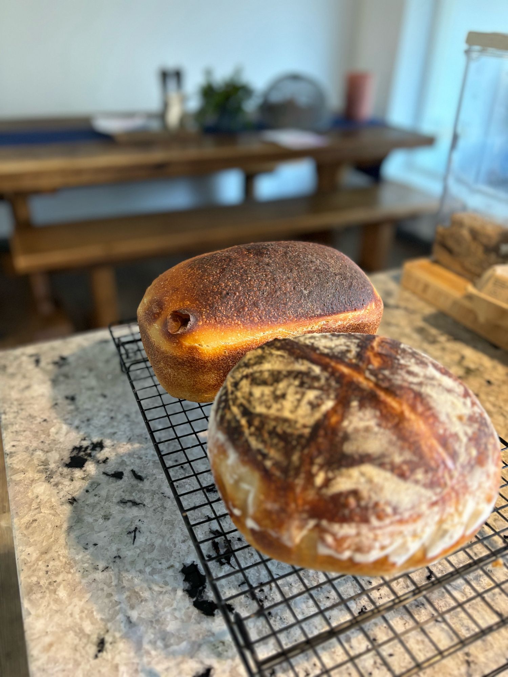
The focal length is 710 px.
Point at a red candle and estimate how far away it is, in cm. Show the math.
Position in the image: (359, 96)
Edges: (357, 121), (360, 72)
Size in the image = √((360 − 357)² + (121 − 72)²) = 49 px
Physical size ≈ 19.1 cm
Distance from the camera = focal length × physical size / size in the image = 710 × 19.1 / 49 = 276.8 cm
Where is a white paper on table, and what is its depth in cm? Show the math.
Position in the image: (294, 138)
Edges: (260, 135), (328, 142)
Size in the image = √((328 − 260)² + (142 − 135)²) = 68 px
Physical size ≈ 23.8 cm
Distance from the camera = focal length × physical size / size in the image = 710 × 23.8 / 68 = 248.5 cm
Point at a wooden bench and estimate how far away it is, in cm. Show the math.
Position in the image: (214, 233)
Edges: (14, 260), (434, 203)
Size in the image = √((434 − 14)² + (260 − 203)²) = 424 px
Physical size ≈ 140.0 cm
Distance from the camera = focal length × physical size / size in the image = 710 × 140.0 / 424 = 234.4 cm
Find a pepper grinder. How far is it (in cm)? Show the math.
Position in the image: (172, 99)
Edges: (171, 69), (173, 130)
Size in the image = √((173 − 171)² + (130 − 69)²) = 61 px
Physical size ≈ 21.3 cm
Distance from the camera = focal length × physical size / size in the image = 710 × 21.3 / 61 = 247.9 cm
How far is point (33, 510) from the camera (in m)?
1.205
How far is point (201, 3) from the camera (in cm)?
273.1
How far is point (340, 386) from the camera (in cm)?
109.2
